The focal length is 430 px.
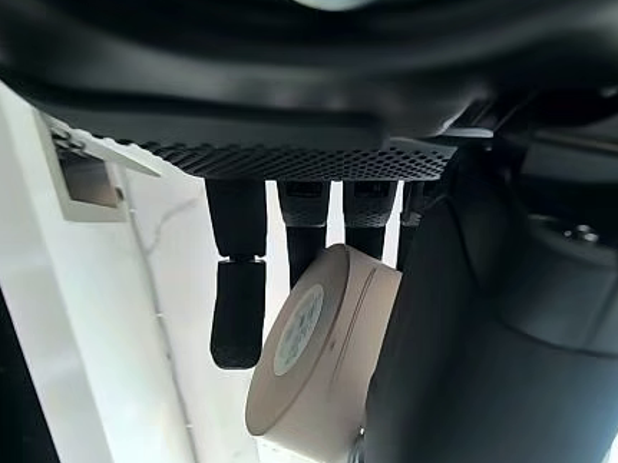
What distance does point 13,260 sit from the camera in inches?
13.83

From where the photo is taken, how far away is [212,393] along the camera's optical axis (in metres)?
0.945

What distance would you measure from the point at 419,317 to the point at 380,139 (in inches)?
1.10

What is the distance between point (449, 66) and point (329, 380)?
0.279 feet

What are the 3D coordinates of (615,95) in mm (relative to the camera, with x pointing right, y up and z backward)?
(37, 16, -51)

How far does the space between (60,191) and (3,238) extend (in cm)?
5.4

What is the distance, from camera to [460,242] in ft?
0.195

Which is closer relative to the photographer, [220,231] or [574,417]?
[574,417]

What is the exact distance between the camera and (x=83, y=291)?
15.32 inches

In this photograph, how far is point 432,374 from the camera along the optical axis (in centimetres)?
6.3

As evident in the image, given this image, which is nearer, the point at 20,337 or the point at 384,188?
the point at 384,188

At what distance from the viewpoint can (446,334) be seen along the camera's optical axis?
0.060 m

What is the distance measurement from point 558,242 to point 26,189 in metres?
0.380

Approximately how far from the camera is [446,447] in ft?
0.209

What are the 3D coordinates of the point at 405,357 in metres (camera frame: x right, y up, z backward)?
(0.016, -0.021, -0.070)

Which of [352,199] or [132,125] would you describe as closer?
[132,125]

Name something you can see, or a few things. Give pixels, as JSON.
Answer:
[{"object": "mug", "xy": [314, 353]}]

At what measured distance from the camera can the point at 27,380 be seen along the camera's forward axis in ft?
1.261
